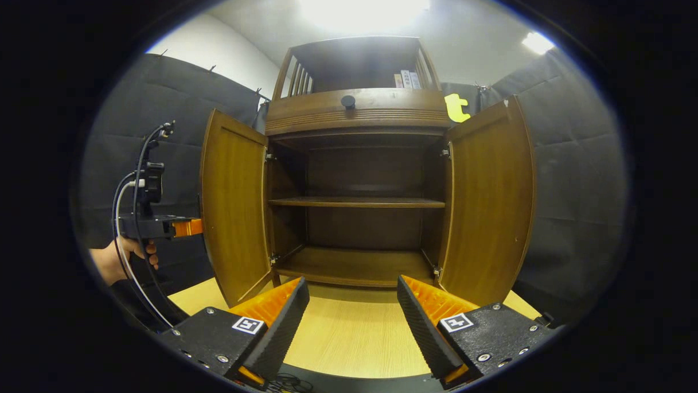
How far into the scene is the point at (259, 94), counting from the camera in meters? Roughly is fine. 1.35
Nearer to camera: the point at (365, 137), or the point at (242, 92)? point at (365, 137)
what is distance of the desk at (351, 337) to the camera
(in meters) Roughly is fine. 0.34
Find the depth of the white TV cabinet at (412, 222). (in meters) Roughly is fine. No white TV cabinet visible.
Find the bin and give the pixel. Not in the image.
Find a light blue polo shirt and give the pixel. Light blue polo shirt not visible.
Between the shoe cabinet at (357, 176) and the point at (456, 290), what's closest to the camera? point at (456, 290)
